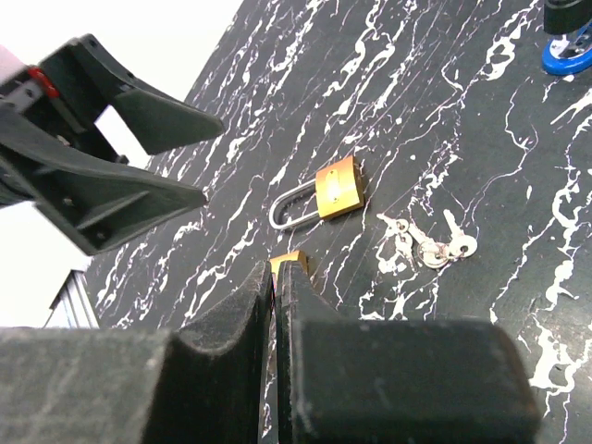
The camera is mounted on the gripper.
How far is the spot at (x=578, y=331) from the spot at (x=184, y=388)?
(A) 17.0 in (B) 49.4 in (C) 28.9 in (D) 9.9 in
Answer: D
What's nearer the camera in this picture, the spot at (x=461, y=252) or the spot at (x=371, y=143)?
(A) the spot at (x=461, y=252) (B) the spot at (x=371, y=143)
Answer: A
What's the distance from my viewpoint to the spot at (x=184, y=388)?
(A) 1.7 in (B) 2.5 in
Answer: A
Tell me the distance from the viewpoint to the spot at (x=192, y=223).
(A) 20.8 in (B) 10.7 in (C) 5.5 in (D) 2.8 in
Answer: A
I need the actual distance from the spot at (x=461, y=252) to the spot at (x=397, y=117), not the on-screen one.
(A) 10.4 in (B) 6.2 in
Answer: B
camera to the spot at (x=578, y=331) distance pls
(A) 8.4 in (B) 5.3 in (C) 3.4 in (D) 13.3 in
Answer: A
What depth would a depth sensor at the camera report for the spot at (x=397, y=117)?
(A) 14.2 in (B) 7.4 in (C) 27.2 in
Answer: A
Any idea how far the spot at (x=371, y=143) is from the spot at (x=192, y=223)?
(A) 11.3 in (B) 8.0 in
Answer: A
